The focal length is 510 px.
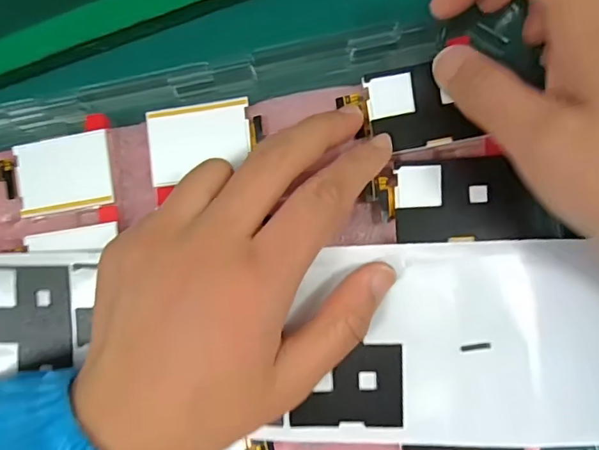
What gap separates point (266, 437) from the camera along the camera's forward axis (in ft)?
0.68

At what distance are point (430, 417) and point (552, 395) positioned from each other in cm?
4.9

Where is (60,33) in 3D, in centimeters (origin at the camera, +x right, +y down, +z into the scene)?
(-11.8, -9.3, 24.6)

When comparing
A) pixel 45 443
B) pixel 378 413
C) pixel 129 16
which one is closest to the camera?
pixel 45 443

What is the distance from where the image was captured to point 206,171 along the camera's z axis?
20.2 cm

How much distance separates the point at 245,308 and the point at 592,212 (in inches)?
4.84

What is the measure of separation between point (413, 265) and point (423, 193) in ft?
0.11

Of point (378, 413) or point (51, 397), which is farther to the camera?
point (378, 413)

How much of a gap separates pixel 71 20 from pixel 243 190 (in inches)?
5.47

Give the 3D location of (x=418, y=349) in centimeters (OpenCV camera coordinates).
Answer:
(4.7, 5.2, 21.2)

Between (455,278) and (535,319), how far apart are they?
35mm

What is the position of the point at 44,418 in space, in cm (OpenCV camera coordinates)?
(-9.2, 7.0, 16.6)

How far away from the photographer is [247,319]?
174 millimetres

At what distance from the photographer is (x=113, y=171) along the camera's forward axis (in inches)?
9.29

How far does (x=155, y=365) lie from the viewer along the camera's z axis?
170 millimetres

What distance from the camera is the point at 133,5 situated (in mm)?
246

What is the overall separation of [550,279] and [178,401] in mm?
154

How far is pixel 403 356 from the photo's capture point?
0.21 m

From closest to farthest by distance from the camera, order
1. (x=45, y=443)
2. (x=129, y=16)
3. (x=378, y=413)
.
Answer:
(x=45, y=443) → (x=378, y=413) → (x=129, y=16)

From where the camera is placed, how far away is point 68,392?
17.7 cm

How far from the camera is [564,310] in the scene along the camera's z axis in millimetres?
220

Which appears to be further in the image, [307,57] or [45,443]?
[307,57]

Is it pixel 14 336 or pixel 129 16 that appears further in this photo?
pixel 129 16
